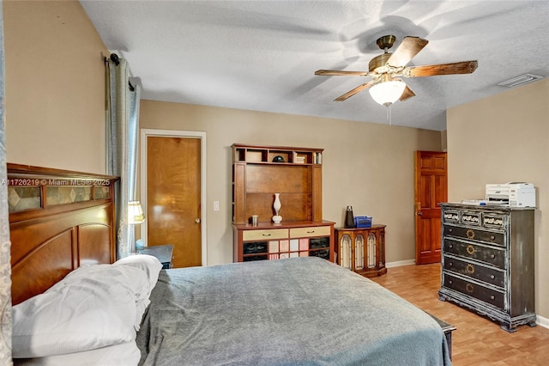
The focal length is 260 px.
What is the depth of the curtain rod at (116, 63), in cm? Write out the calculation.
Endpoints: (103, 56), (135, 90)
Real size ≈ 39.4 cm
Size in pixels = √((135 - 103)² + (90 - 56)²) = 47 px
Distance = focal length × real size / size in pixels = 260 × 39.4 / 47 = 218.0 cm
